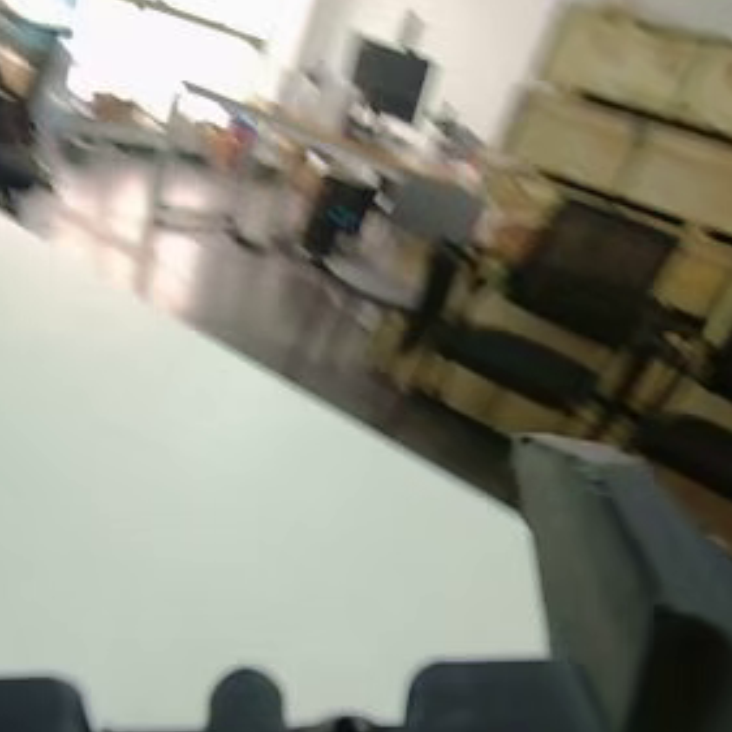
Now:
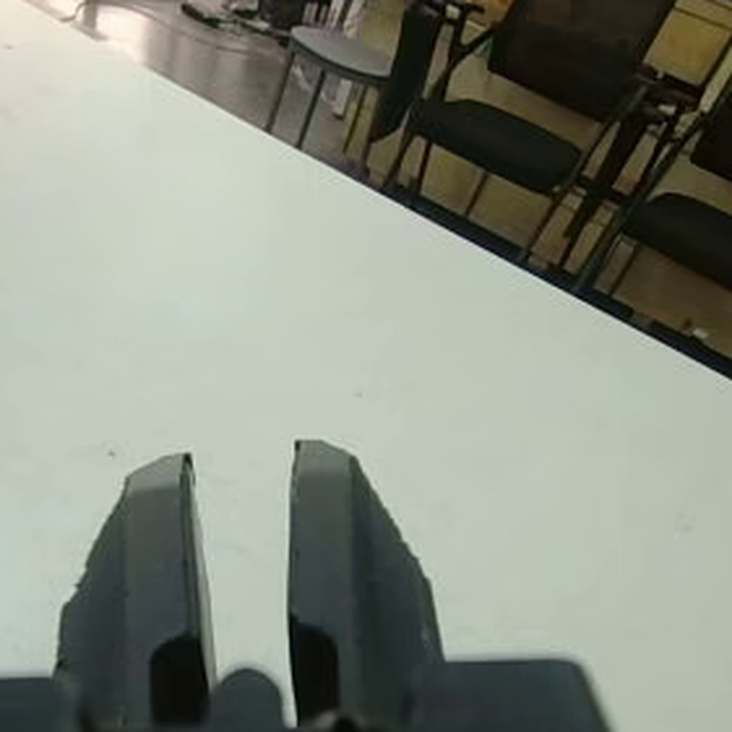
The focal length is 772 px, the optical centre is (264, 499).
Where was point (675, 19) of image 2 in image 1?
[678, 260]
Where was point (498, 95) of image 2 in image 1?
[515, 321]
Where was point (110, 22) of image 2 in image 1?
[166, 245]
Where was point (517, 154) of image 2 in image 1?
[532, 374]
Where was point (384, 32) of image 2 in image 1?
[408, 264]
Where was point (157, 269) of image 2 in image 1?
[194, 536]
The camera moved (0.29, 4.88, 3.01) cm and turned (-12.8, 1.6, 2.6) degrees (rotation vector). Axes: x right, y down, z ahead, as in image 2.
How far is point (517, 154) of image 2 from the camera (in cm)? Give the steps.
Same point in image 1: (532, 374)
Lens distortion: small
Corrected for the turn = (532, 374) rotated by (12.8, -1.6, -2.6) degrees = (514, 177)
Disparity in y = 177 - 154 = 23 px
Pixels from centre = 177 - 499 = -322 px
Depth = (focal length * move down - pixels from centre * move ahead) / disparity = (772 * 4.88 - (-322) * 3.01) / 23 = (3767.36 - (-969.22)) / 23 = 4736.58 / 23 = 205.9 cm
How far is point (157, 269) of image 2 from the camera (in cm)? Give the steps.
Same point in image 1: (194, 536)
Lens distortion: small
Corrected for the turn = (194, 536) rotated by (12.8, -1.6, -2.6) degrees = (169, 366)
Disparity in y = 366 - 269 = 97 px
Pixels from centre = 366 - 499 = -133 px
Depth = (focal length * move down - pixels from centre * move ahead) / disparity = (772 * 4.88 - (-133) * 3.01) / 97 = (3767.36 - (-400.33)) / 97 = 4167.69 / 97 = 43.0 cm
